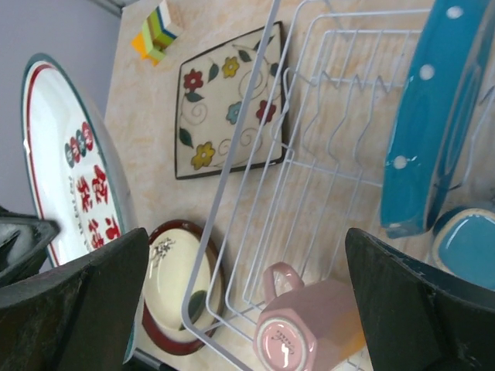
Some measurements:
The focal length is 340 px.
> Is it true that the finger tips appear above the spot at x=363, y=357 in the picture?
yes
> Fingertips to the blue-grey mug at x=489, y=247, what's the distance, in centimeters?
16.2
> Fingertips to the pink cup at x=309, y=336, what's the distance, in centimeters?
15.6
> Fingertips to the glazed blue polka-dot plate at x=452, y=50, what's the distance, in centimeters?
14.2
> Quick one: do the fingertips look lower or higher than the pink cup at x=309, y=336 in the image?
higher
